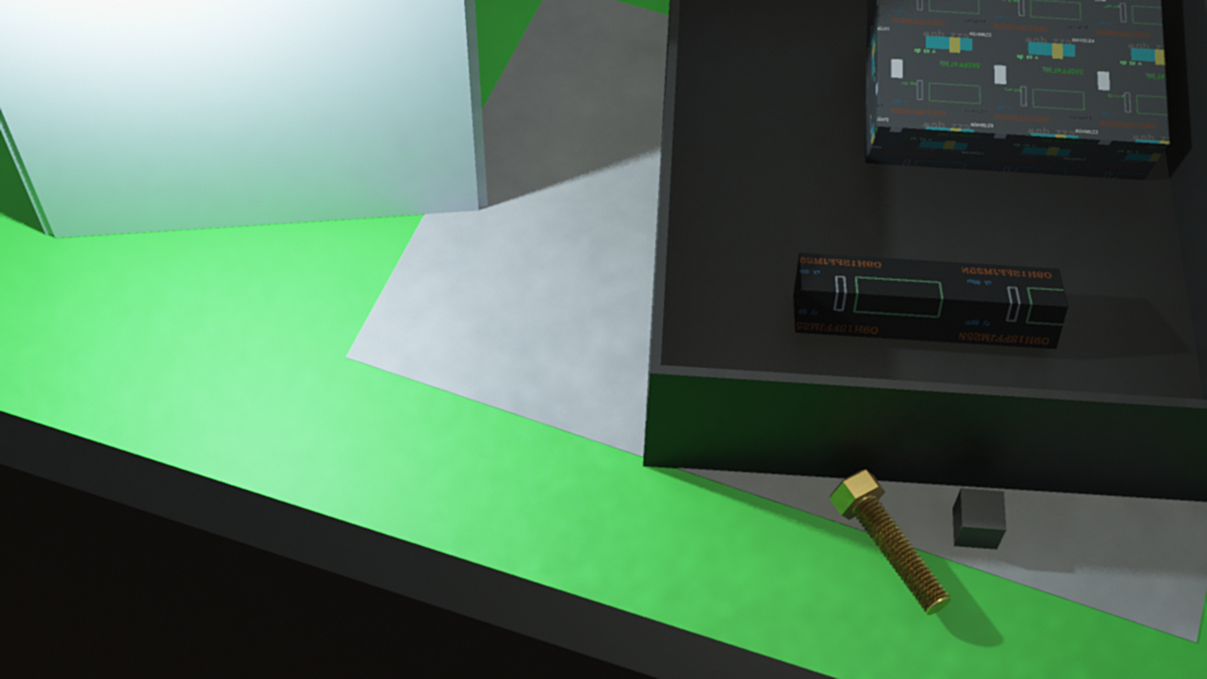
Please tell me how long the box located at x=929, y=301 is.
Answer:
~191 millimetres
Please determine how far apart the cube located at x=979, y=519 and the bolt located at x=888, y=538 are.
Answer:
~61 millimetres
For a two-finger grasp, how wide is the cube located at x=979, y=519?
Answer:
~34 millimetres
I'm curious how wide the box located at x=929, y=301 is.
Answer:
~57 millimetres
